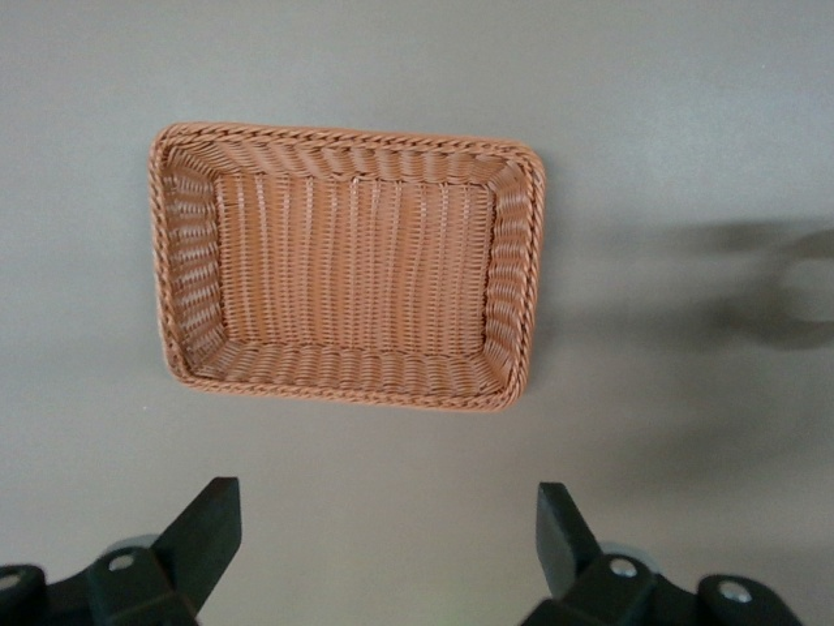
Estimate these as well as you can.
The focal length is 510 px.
Pointing the fingers straight at the basket at (352, 266) calls for a shift of 59 mm to the left and 84 mm up.
